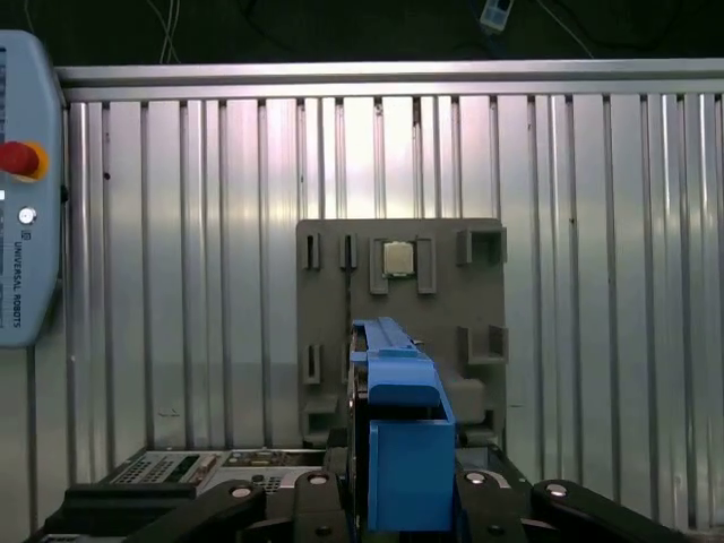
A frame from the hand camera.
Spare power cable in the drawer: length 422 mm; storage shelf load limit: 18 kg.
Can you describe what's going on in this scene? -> A camera looks down on a ridged metal work surface with a grey fixture that has several raised slots and a small square metallic part on it. A blue object is in the gripper in the foreground, above what looks like an opened piece of computer equipment. A light blue control panel with a red button is partly visible on the left.
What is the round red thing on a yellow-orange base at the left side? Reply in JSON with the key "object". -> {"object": "emergency stop button"}
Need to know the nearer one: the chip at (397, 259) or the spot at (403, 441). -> spot at (403, 441)
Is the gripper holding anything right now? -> Yes, it appears to be holding a blue object between its black fingers.
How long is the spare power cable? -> 422 mm
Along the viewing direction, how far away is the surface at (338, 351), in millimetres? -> 448
